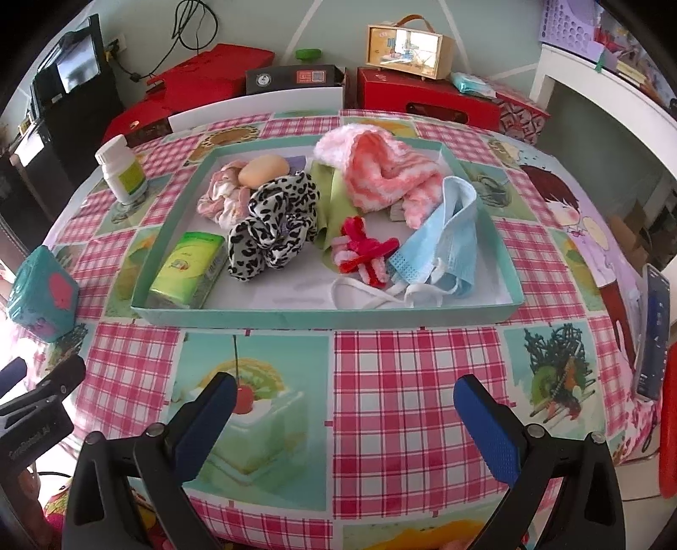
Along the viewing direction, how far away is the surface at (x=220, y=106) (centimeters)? 39.4 cm or so.
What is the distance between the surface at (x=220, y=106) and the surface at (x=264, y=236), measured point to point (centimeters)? About 48.3 cm, straight-line.
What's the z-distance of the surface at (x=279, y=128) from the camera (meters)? Estimated at 0.342 m.
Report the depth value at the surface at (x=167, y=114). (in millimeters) It's about 393 mm away.
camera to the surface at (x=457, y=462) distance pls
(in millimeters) The camera is 126 mm from the surface at (x=457, y=462).
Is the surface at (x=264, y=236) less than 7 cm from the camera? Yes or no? no
